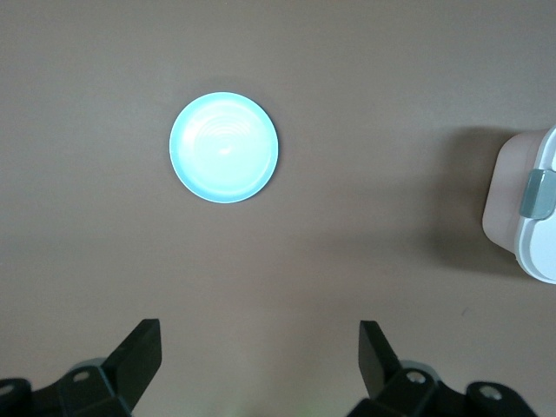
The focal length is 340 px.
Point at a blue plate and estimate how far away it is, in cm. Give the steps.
Location: (222, 136)
Edges: (223, 92), (223, 202)
Apparent size = 202 - 92 = 110 px
Physical size: about 18.4 cm
Depth = focal length * physical size / apparent size = 340 * 18.4 / 110 = 56.9 cm
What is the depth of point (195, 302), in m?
0.637
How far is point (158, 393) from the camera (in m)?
0.675
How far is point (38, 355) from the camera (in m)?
0.665
